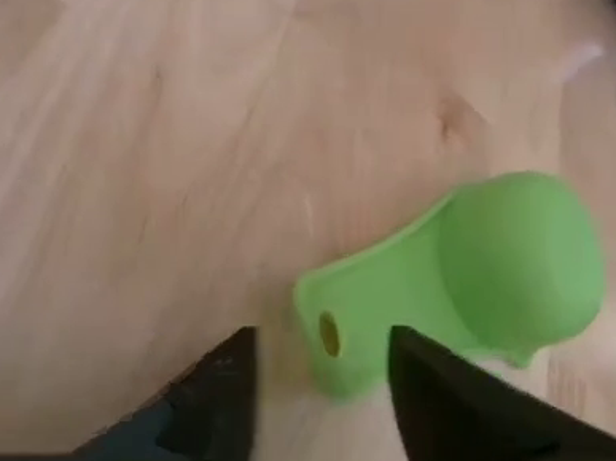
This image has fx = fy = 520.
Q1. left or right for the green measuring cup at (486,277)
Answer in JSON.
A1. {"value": "right"}

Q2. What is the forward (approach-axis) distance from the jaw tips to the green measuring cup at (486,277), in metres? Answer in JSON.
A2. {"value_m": 0.036}

